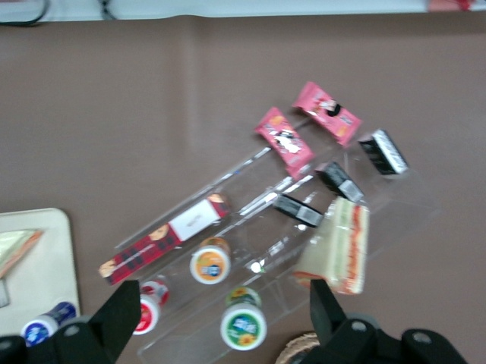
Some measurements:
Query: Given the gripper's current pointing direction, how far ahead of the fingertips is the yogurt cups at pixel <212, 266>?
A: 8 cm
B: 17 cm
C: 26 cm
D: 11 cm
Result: C: 26 cm
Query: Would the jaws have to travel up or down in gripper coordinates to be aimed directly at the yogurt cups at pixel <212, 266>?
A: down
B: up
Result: A: down
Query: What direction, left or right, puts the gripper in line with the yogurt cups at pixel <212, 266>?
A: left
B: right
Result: A: left
